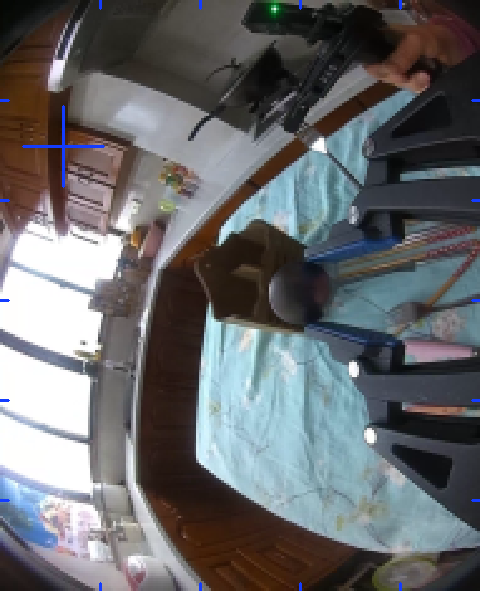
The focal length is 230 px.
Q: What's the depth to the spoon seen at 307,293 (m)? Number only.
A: 0.11
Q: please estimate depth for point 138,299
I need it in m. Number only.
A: 1.78
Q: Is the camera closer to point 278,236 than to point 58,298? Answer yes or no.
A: Yes
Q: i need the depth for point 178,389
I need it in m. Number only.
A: 1.38
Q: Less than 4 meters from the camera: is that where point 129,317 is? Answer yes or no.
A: Yes
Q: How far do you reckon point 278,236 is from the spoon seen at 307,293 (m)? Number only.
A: 0.26
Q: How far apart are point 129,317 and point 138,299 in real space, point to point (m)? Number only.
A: 0.19
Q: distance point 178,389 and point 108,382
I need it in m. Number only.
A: 0.75
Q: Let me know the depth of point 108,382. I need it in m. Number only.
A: 1.55
